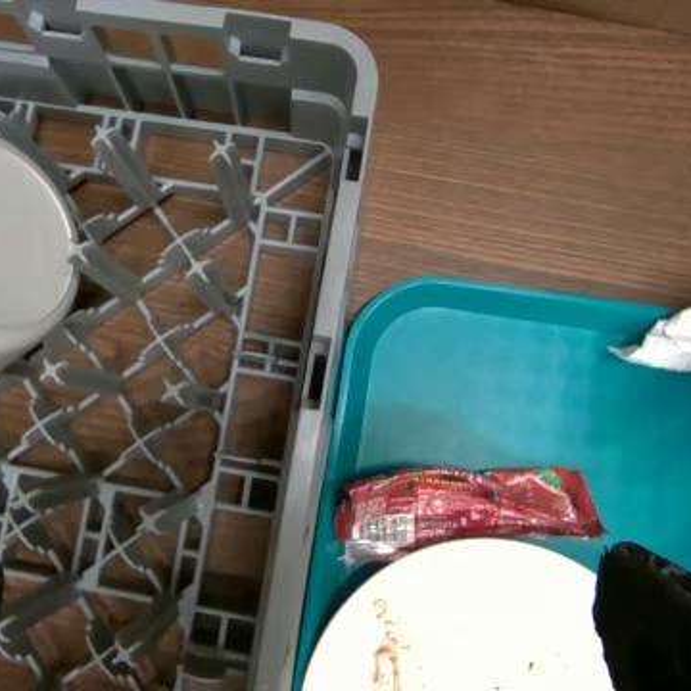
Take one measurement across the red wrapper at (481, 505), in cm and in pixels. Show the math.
Real span ≈ 13.2 cm
Edges: (337, 521), (587, 494)
Span in pixels = √((587 - 337)² + (521 - 494)²) = 251 px
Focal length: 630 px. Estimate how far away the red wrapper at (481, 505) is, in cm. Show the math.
Depth = focal length × real span / span in pixels = 630 × 13.2 / 251 = 33.1 cm
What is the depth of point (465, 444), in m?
0.341
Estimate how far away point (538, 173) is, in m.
0.364
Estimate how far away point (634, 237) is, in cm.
35.7
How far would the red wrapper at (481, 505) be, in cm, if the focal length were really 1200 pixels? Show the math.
Depth = focal length × real span / span in pixels = 1200 × 13.2 / 251 = 63.1 cm
